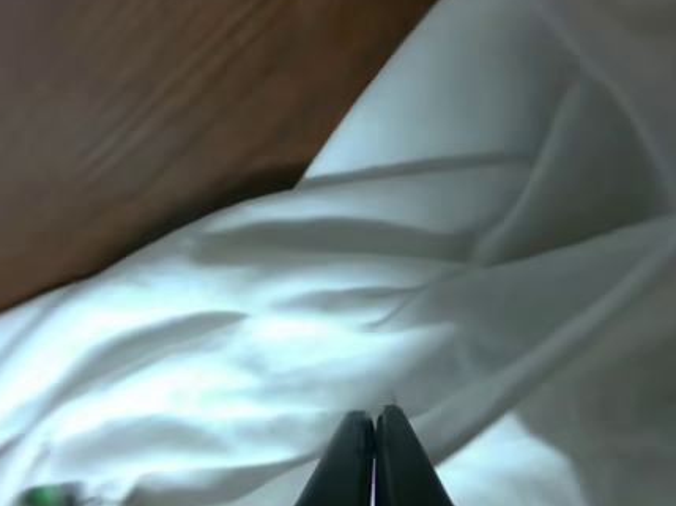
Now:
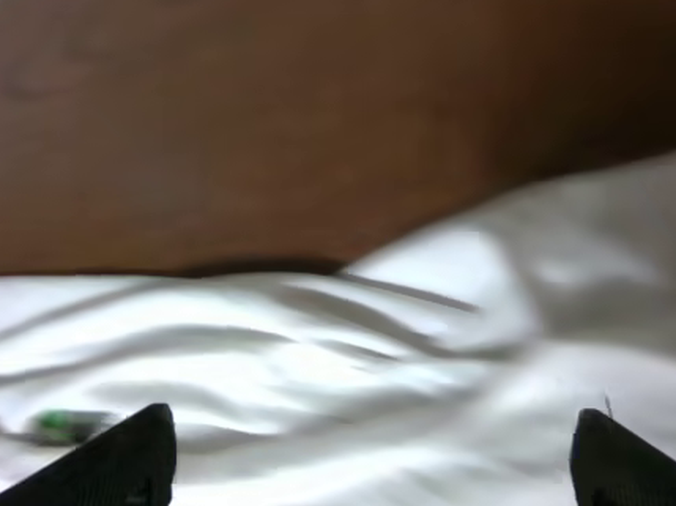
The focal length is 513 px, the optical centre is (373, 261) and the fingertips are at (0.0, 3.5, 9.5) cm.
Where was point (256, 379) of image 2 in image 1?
[221, 384]
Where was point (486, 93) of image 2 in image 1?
out of view
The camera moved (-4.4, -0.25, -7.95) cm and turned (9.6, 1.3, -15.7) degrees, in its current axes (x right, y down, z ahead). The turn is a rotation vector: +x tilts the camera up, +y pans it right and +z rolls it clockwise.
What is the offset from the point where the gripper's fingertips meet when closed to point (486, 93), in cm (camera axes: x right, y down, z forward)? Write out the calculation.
Same point in image 1: out of view, so can't triangulate
Depth: about 22.0 cm
Right of the camera = (x - centre x) * depth / focal length = (486 - 373) * 22.0 / 513 = 4.8 cm
Down from the camera = (y - centre y) * depth / focal length = (93 - 261) * 22.0 / 513 = -7.2 cm
Offset = (right, down, depth) - fingertips = (4.8, -7.2, 22.0) - (0.0, 3.5, 9.5) = (4.8, -10.7, 12.5) cm
Is that point where the fingertips would close? no
